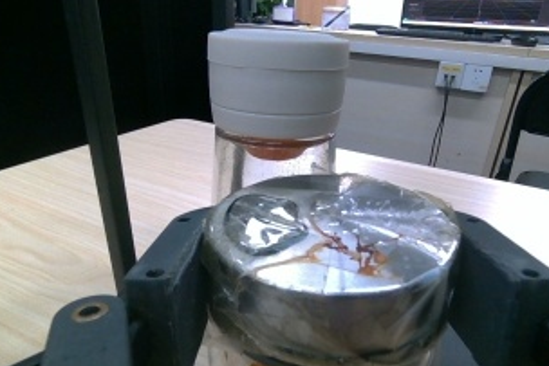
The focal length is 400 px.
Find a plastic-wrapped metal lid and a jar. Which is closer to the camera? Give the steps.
Plastic-wrapped metal lid: pixel (331, 246), depth ≈ 7.5 cm
Jar: pixel (275, 69), depth ≈ 13.3 cm
Compare the depths: 7.5 < 13.3
Answer: plastic-wrapped metal lid
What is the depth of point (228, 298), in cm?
7.5
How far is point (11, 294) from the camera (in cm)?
24.3
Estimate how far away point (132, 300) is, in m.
0.068
